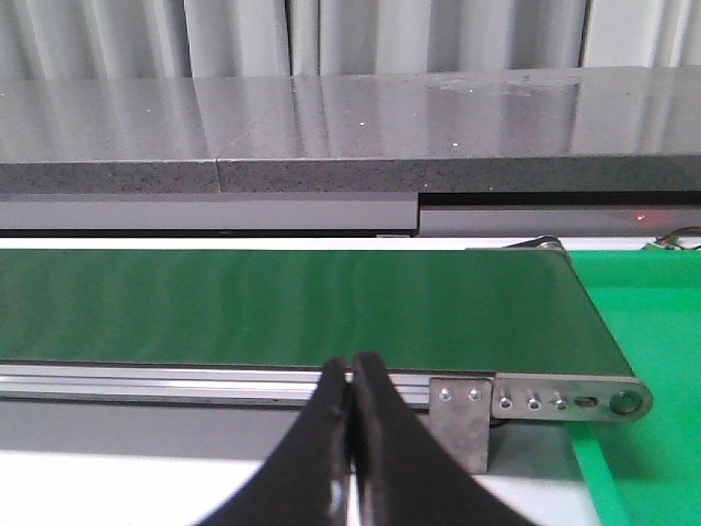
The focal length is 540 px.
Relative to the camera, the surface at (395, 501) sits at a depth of 65 mm.
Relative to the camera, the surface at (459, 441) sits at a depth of 310 mm.
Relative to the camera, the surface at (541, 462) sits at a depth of 325 mm.
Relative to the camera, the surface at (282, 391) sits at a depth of 308 mm.
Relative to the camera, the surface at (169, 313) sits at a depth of 360 mm.
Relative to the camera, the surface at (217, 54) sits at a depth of 1244 mm.
